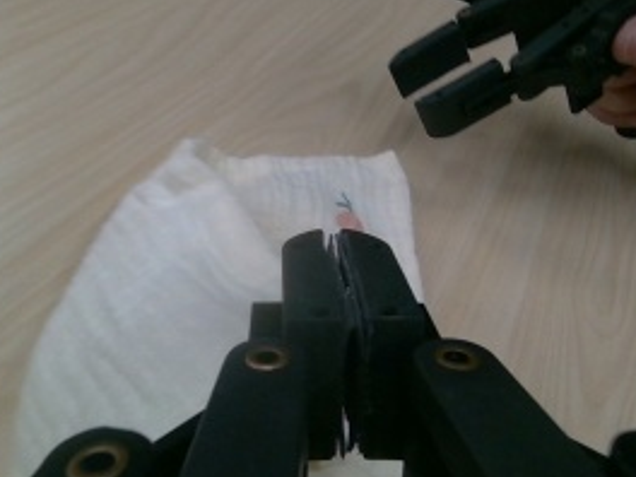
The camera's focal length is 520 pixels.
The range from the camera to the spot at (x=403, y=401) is 0.080 meters.
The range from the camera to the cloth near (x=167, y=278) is 0.206 meters.
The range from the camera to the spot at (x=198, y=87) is 0.296 meters.
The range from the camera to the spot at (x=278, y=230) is 0.237 meters.
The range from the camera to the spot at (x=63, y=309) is 0.187 meters.
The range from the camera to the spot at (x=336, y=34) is 0.371 meters.
